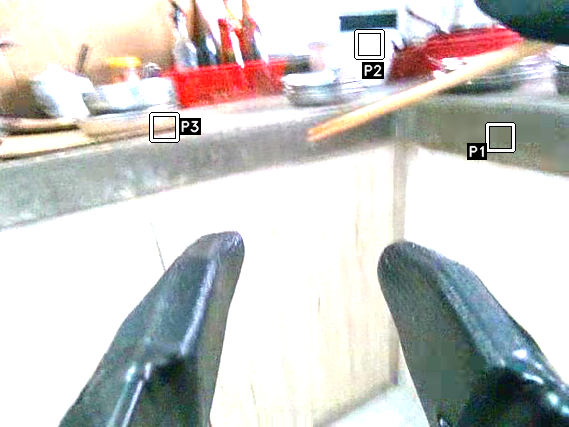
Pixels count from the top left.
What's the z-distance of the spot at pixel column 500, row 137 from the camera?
54.5 cm
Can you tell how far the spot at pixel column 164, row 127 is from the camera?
54.5 cm
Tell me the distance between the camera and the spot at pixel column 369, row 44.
83.1 cm
